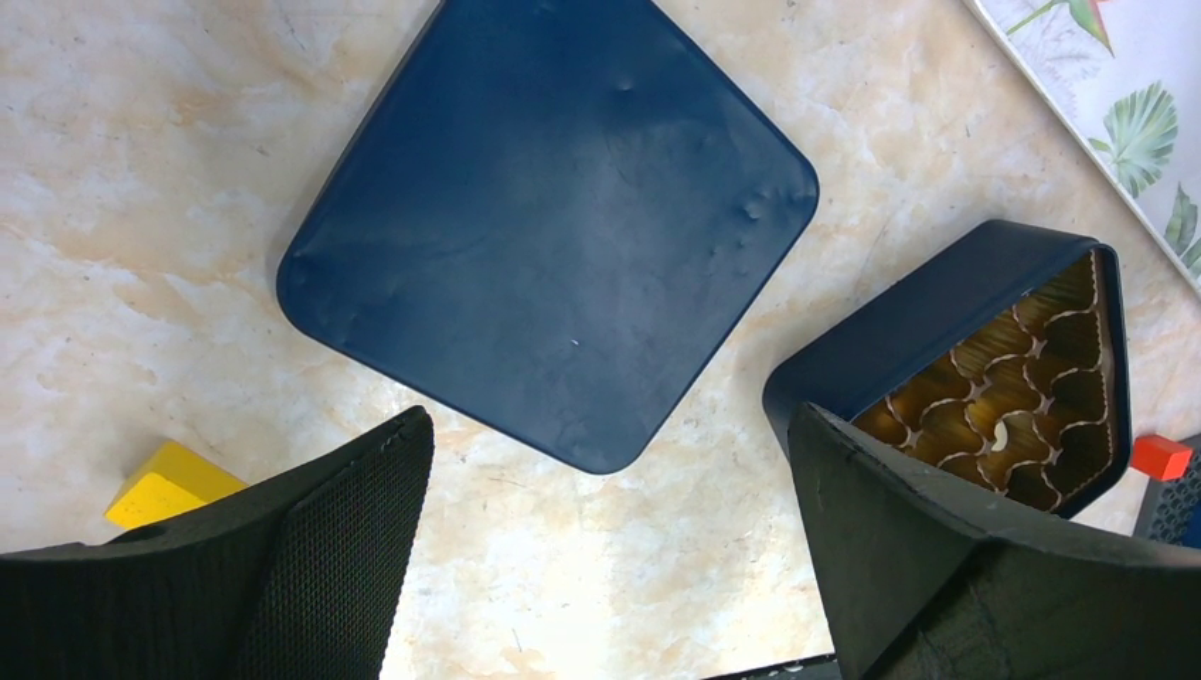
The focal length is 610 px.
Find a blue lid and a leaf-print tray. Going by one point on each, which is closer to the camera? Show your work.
Blue lid: at (561, 216), depth ≈ 25.8 cm
Leaf-print tray: at (1106, 55), depth ≈ 32.7 cm
Comparison: 25.8 < 32.7
Closer: blue lid
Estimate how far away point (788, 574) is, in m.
0.40
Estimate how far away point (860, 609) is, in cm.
10.6
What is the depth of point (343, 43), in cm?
21.8
